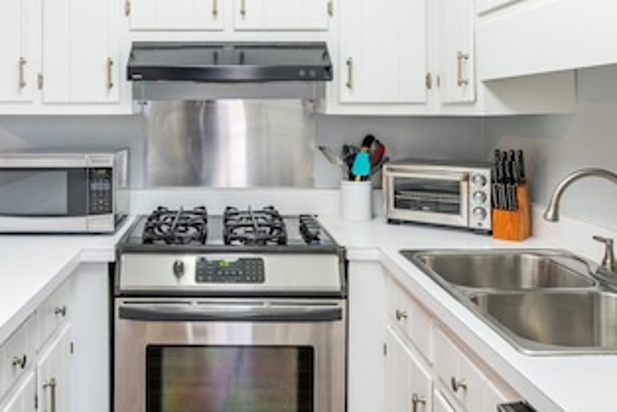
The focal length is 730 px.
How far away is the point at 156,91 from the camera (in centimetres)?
294

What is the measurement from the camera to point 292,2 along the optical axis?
272cm

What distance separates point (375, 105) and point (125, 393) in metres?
1.38

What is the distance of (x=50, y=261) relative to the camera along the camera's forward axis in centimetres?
214

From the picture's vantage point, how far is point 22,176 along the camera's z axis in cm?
249

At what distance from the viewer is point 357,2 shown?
2.76 m

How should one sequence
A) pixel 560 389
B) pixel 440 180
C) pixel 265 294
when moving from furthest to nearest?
pixel 440 180
pixel 265 294
pixel 560 389

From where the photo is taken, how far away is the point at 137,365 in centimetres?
230

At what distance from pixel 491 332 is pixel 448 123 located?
176cm

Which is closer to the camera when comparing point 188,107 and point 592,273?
point 592,273

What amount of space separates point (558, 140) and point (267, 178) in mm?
1107

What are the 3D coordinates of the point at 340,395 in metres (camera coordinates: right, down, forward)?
(0.10, 0.62, 2.42)

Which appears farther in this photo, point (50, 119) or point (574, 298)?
point (50, 119)

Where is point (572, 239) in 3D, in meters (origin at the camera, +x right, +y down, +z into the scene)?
(0.80, 0.11, 2.41)

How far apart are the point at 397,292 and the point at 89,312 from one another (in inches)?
38.9

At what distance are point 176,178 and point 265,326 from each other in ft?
3.02

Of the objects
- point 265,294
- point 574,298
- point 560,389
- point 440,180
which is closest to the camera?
point 560,389

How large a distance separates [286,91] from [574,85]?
1.10 m

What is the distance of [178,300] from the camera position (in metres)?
2.31

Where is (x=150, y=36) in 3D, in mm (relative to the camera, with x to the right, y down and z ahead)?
(-578, -619, 2642)

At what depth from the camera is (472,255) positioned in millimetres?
2369

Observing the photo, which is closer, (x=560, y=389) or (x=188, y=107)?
(x=560, y=389)

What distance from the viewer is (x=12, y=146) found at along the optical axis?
2929 millimetres
